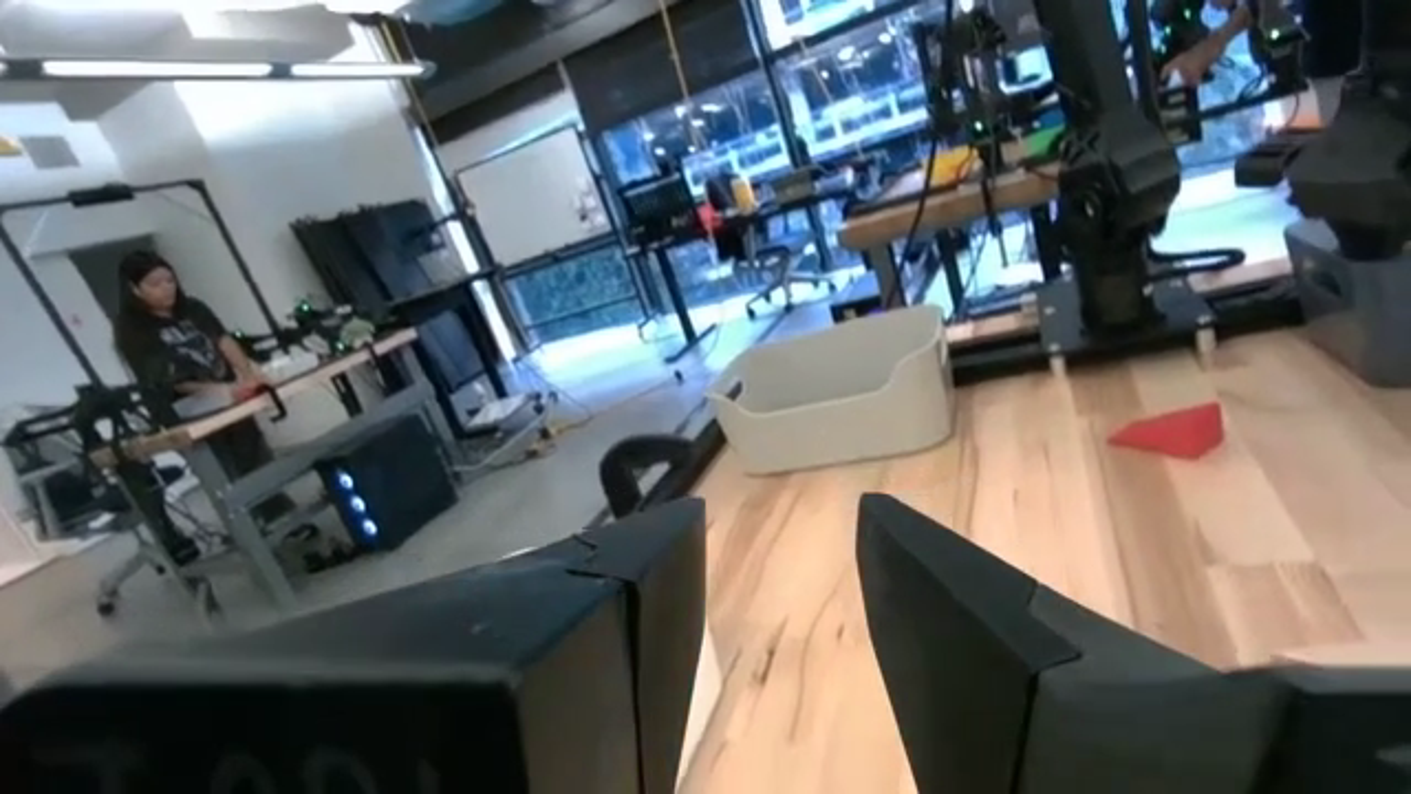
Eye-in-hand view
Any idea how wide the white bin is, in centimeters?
18.7

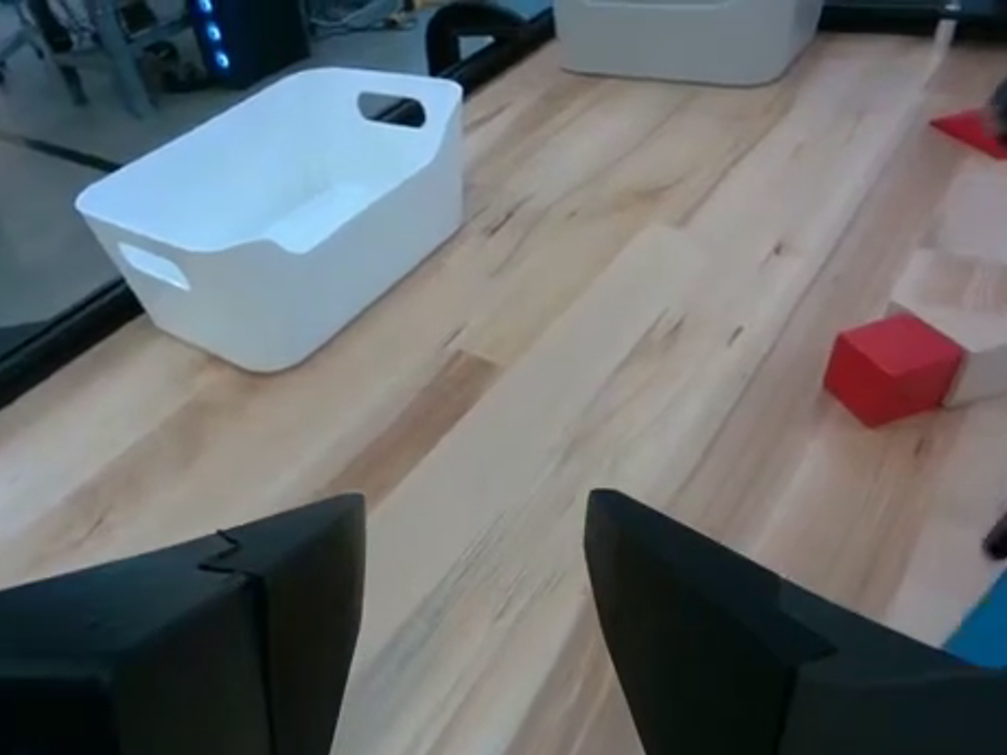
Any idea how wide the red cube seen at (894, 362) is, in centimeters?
4.7

